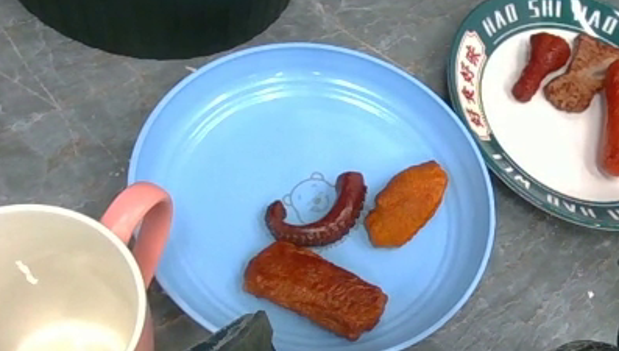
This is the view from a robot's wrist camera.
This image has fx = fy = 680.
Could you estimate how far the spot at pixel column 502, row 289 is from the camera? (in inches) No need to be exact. About 15 in.
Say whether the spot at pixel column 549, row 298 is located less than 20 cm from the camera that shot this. No.
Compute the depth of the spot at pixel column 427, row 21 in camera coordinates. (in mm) About 490 mm.
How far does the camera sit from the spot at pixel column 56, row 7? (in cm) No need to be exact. About 42 cm.
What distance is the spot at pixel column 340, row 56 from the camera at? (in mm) About 428 mm.
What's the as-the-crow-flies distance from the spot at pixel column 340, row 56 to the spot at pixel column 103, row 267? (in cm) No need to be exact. About 20 cm.
